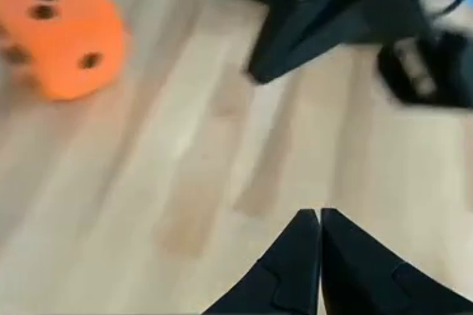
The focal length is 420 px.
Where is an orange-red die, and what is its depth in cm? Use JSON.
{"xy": [52, 22], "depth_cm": 31.0}
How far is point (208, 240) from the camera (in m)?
0.335
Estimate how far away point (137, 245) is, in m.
0.317
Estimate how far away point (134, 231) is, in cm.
32.2
